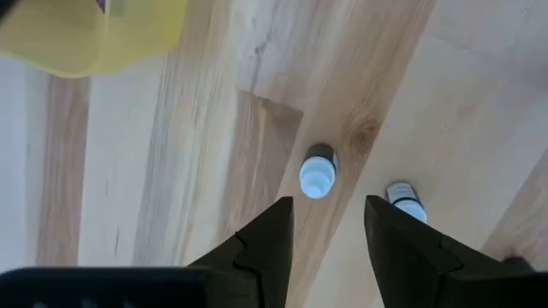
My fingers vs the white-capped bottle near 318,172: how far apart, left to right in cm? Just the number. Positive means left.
+0.3
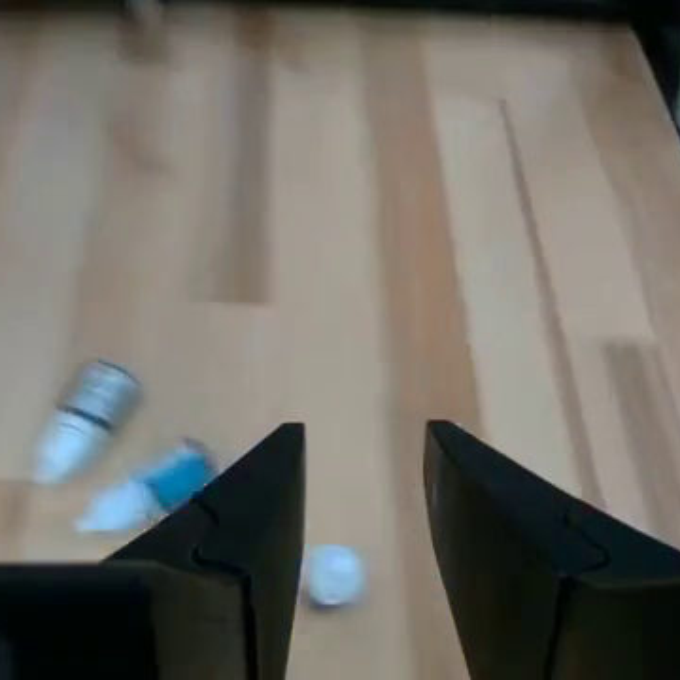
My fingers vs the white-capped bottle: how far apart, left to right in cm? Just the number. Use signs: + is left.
+0.5
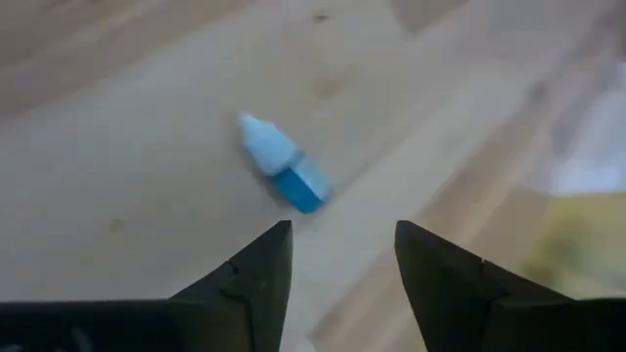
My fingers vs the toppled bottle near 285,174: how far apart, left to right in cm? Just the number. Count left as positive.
+2.3
